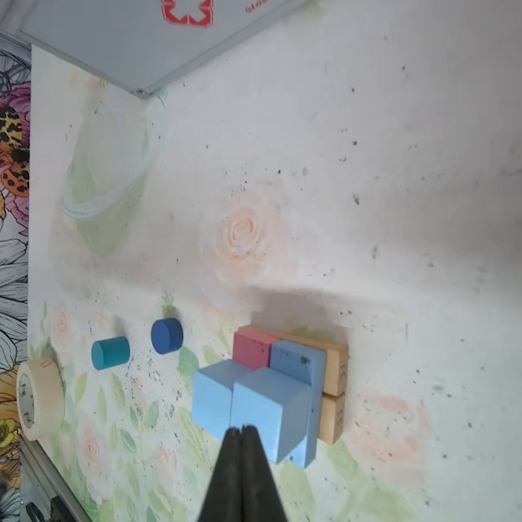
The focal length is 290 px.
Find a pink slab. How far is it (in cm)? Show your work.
Location: (254, 348)
Edges: (233, 339), (270, 356)
Size in pixels = √((270 − 233)² + (356 − 339)²) = 41 px
True size ≈ 2.7 cm
Depth = focal length × true size / size in pixels = 290 × 2.7 / 41 = 19.1 cm
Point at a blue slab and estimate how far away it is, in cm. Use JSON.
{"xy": [301, 361], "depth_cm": 16.2}
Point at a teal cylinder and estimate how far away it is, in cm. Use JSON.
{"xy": [109, 353], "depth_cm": 31.6}
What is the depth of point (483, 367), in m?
0.135
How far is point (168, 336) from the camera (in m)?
0.263
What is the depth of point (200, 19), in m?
0.200
